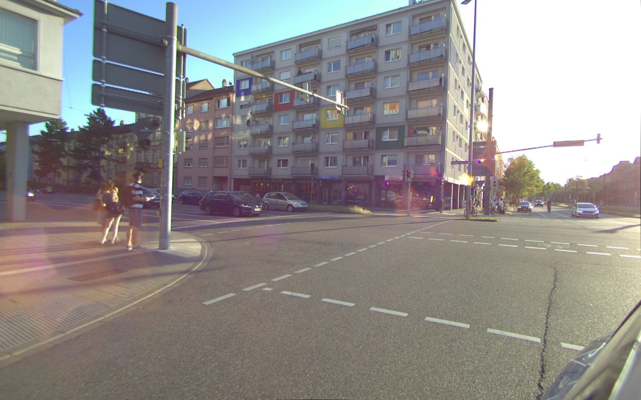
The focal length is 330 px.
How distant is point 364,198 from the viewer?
4137cm

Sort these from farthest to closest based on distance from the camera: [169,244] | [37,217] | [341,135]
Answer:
[341,135] > [37,217] > [169,244]

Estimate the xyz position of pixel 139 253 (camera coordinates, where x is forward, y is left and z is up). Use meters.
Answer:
(8.02, 4.27, -1.33)

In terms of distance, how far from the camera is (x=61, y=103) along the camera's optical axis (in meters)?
13.0

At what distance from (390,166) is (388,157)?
1052mm

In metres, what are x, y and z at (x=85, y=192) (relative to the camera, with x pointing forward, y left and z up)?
(59.21, 41.16, 0.61)

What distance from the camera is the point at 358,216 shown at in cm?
2038

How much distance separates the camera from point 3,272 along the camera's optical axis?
6051 millimetres

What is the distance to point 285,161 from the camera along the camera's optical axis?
44407 millimetres

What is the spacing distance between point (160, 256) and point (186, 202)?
84.2 feet

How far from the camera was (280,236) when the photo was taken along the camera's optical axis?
37.5ft

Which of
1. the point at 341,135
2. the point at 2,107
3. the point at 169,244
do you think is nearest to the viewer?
the point at 169,244

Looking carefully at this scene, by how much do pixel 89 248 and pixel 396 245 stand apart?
321 inches

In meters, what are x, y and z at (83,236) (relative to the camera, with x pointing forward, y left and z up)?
(10.24, 7.19, -1.20)

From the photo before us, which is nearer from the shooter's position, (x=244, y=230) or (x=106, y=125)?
(x=244, y=230)

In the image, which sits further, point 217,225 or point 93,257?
point 217,225

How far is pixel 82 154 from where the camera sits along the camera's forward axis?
60505mm

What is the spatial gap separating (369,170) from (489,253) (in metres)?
30.0

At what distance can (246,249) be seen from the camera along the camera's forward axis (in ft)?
29.1

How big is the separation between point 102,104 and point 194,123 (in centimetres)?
4916

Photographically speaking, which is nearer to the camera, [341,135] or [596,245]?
[596,245]

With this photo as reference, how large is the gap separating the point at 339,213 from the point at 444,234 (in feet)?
37.1

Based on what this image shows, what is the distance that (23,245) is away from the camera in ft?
28.5
